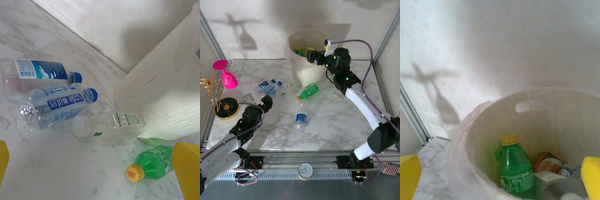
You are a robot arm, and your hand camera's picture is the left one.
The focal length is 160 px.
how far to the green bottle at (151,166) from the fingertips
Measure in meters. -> It's 0.279 meters.
